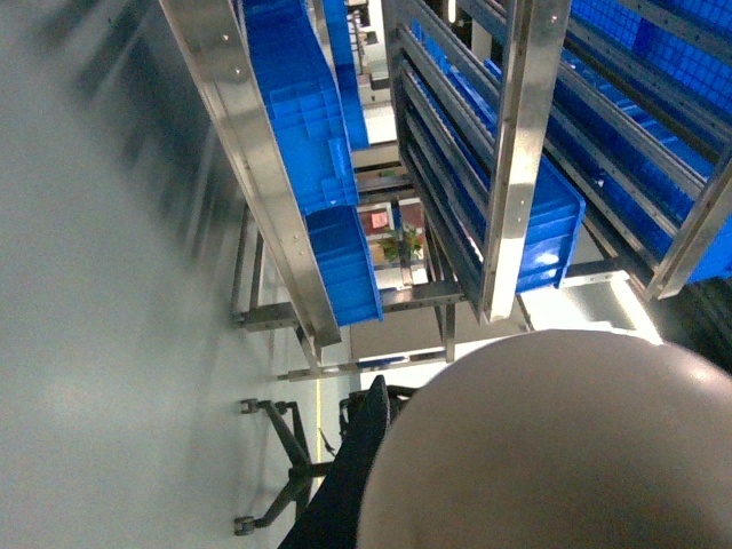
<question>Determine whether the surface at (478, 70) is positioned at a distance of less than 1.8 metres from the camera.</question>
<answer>Yes</answer>
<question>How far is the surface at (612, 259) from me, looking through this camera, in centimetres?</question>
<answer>153.1 centimetres</answer>
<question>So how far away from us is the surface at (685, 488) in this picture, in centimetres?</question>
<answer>6.6 centimetres</answer>
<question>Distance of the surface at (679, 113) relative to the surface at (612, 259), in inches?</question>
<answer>19.0 inches</answer>
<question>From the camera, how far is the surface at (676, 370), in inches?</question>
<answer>3.1 inches</answer>
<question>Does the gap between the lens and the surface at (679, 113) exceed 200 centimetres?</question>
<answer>No</answer>
